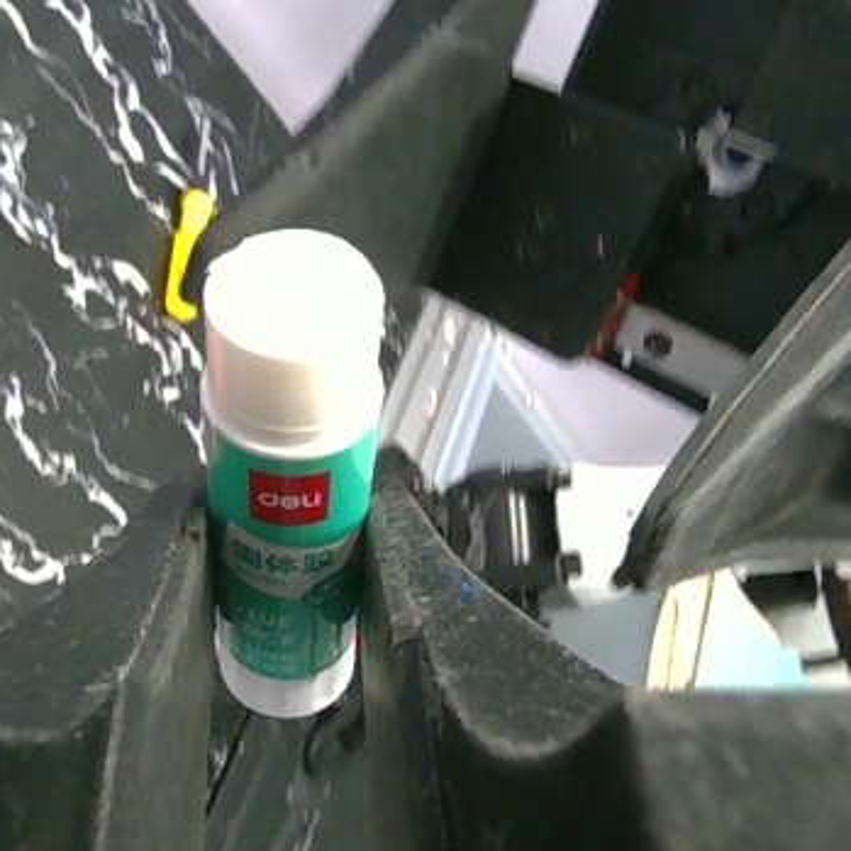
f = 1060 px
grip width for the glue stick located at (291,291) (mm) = 18
